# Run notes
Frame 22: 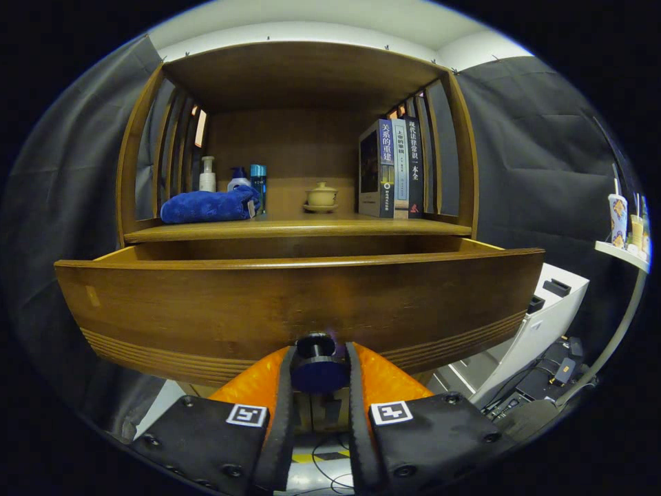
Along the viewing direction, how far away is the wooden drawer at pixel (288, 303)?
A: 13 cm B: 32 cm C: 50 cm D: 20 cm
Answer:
A
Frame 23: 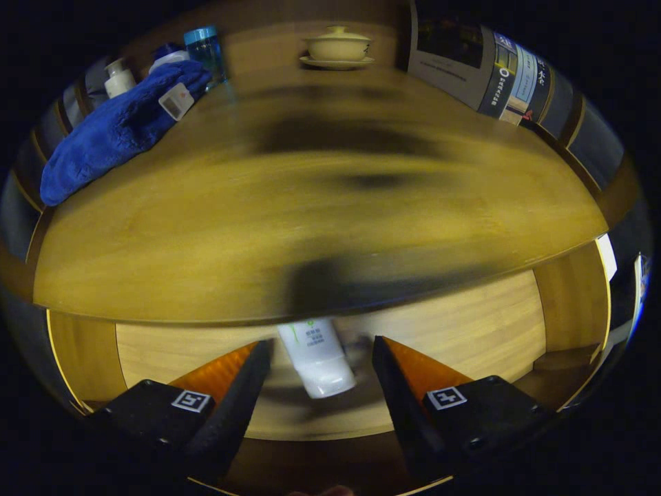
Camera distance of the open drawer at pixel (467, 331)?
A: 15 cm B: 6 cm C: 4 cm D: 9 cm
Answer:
A
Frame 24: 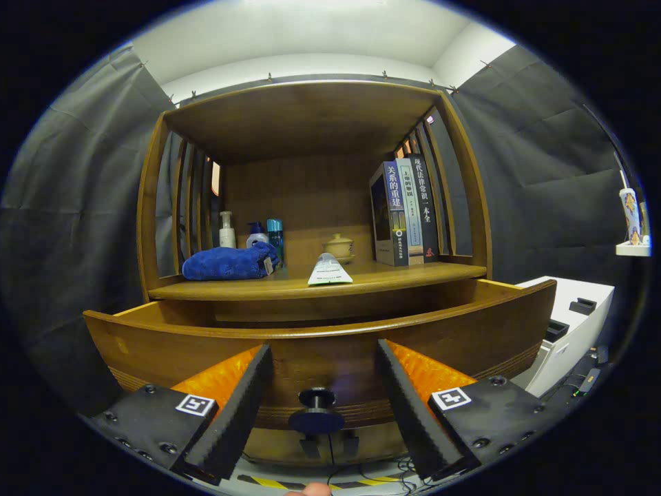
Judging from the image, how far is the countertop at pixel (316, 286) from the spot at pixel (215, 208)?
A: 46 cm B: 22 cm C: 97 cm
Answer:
A
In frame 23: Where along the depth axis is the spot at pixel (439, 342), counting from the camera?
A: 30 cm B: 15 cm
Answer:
B
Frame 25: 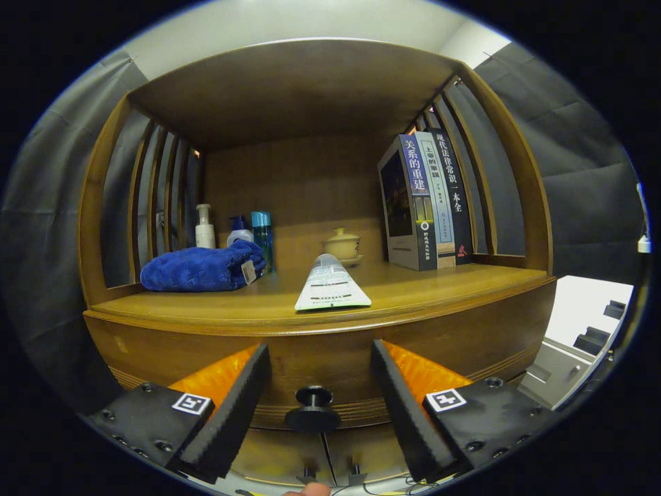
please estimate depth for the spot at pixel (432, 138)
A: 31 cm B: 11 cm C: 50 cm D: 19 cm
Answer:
A
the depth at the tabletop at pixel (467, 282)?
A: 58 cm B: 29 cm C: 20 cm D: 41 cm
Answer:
C
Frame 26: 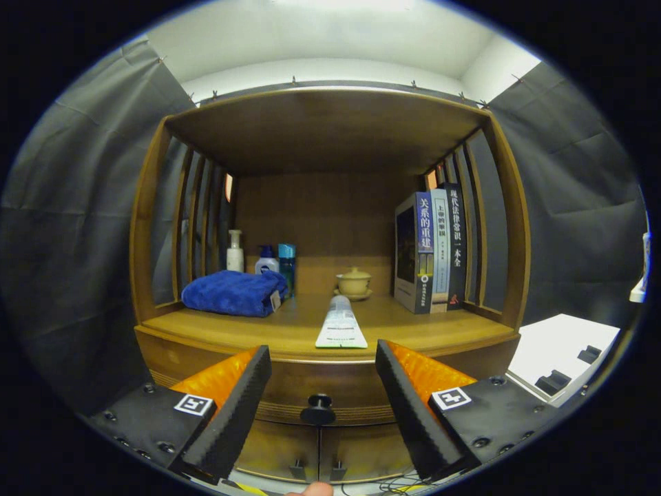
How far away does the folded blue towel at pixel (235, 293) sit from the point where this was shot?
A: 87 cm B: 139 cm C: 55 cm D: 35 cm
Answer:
D
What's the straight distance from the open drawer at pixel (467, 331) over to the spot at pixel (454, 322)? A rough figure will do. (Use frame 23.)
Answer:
2 cm.
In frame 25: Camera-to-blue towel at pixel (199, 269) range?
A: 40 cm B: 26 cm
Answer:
B
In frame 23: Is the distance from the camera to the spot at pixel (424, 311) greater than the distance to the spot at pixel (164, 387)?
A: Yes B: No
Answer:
A
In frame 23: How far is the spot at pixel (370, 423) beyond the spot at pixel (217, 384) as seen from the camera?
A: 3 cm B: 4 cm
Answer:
B
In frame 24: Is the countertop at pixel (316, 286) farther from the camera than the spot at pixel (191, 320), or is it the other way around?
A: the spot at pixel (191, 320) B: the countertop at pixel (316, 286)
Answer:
A
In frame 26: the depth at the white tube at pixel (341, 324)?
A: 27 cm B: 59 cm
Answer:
A
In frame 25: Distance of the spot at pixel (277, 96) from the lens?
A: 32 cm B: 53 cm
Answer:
A
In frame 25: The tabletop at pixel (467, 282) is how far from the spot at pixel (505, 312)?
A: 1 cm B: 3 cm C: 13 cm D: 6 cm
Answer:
D
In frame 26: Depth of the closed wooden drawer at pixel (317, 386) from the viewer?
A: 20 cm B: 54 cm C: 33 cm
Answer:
A
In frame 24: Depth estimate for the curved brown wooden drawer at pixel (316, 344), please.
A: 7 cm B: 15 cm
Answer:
B
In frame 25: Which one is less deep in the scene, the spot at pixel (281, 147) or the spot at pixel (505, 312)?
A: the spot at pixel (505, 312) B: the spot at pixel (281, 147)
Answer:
A
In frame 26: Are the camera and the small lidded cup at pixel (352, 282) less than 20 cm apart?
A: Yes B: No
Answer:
B
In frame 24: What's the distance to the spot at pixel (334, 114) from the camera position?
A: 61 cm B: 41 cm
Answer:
B
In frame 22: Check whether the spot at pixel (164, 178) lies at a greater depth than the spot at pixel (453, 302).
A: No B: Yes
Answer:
B
